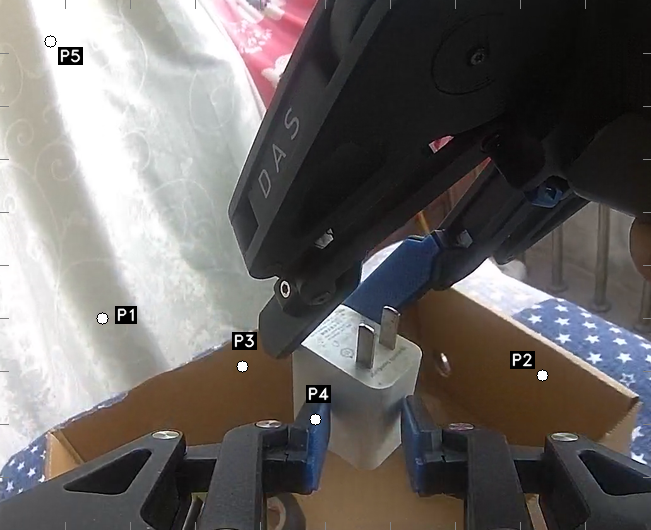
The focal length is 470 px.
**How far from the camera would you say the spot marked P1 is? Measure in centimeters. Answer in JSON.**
{"estimate_cm": 87.6}

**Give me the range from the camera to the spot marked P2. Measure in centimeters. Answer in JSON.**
{"estimate_cm": 22.3}

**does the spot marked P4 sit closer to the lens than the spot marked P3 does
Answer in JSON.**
{"estimate": true}

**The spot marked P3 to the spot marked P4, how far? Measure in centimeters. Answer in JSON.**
{"estimate_cm": 21.5}

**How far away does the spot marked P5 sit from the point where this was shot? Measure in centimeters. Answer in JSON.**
{"estimate_cm": 71.1}

